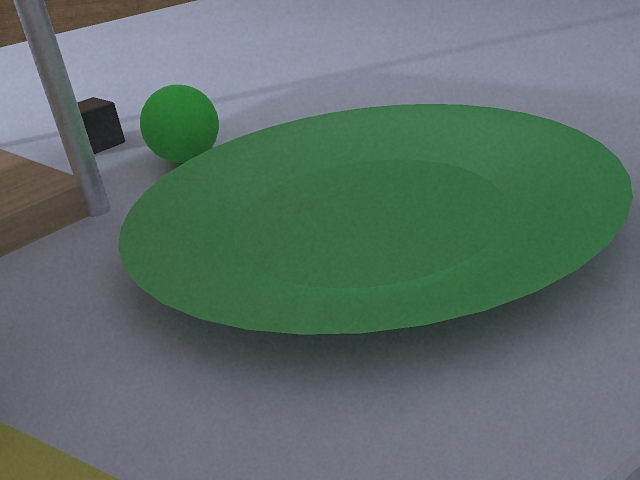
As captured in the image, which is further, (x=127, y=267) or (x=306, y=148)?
(x=306, y=148)

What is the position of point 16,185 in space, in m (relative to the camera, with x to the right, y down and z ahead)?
(-0.141, -0.025, 0.310)

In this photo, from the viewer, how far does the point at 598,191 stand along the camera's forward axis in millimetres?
227

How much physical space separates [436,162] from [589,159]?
67 millimetres

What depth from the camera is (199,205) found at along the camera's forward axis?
10.75 inches

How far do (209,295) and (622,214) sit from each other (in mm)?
131

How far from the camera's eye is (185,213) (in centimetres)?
26.6

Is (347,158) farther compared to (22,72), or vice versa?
(22,72)

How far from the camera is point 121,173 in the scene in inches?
13.74

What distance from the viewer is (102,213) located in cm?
30.5

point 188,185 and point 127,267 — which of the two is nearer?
point 127,267

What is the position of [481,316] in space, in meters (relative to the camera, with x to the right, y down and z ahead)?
(0.048, 0.023, 0.199)

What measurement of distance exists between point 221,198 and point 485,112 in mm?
128

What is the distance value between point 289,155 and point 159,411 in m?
0.157

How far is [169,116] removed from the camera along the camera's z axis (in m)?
0.323

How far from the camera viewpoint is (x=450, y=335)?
0.193 m

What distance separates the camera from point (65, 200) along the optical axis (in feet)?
0.971

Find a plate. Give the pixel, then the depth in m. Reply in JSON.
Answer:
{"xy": [375, 219], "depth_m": 0.255}
